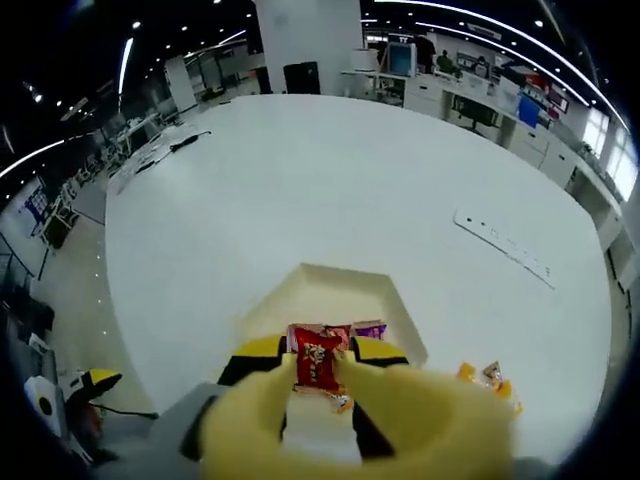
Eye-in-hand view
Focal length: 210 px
[INFO] the point at (x=459, y=135) camera depth (inches): 22.3
[INFO] camera range to the point at (x=444, y=146) (inches): 19.9
[INFO] range to the point at (x=332, y=280) (inches): 10.5
[INFO] the point at (x=466, y=126) depth value (inches): 81.1
